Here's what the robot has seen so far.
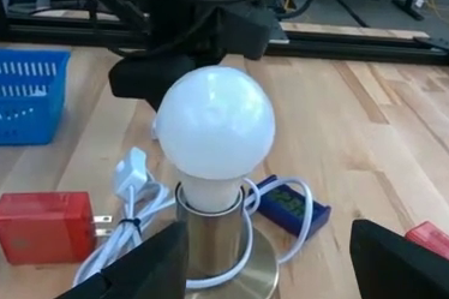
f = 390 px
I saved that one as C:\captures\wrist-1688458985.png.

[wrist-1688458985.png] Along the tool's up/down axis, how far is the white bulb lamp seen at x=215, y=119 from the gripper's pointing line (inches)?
The white bulb lamp seen at x=215, y=119 is 0.7 inches up.
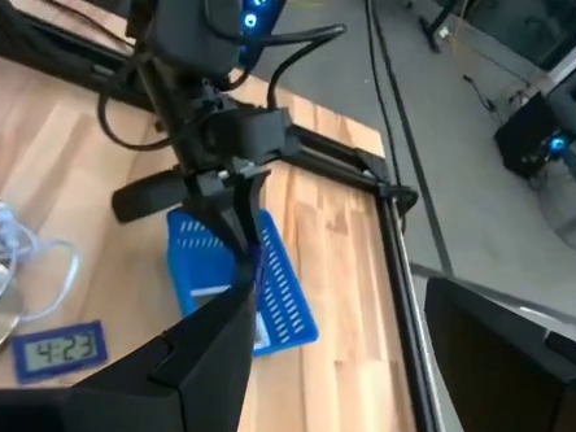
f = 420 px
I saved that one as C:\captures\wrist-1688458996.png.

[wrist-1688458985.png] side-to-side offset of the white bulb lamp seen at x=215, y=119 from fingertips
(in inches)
0.9 inches left, roughly.
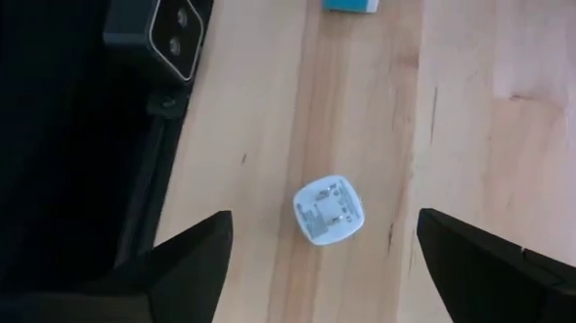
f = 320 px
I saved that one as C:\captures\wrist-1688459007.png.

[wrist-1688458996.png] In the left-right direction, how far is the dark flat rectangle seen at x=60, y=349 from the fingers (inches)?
8.2 inches left.
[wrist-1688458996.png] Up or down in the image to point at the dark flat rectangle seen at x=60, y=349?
Down, in the camera frame.
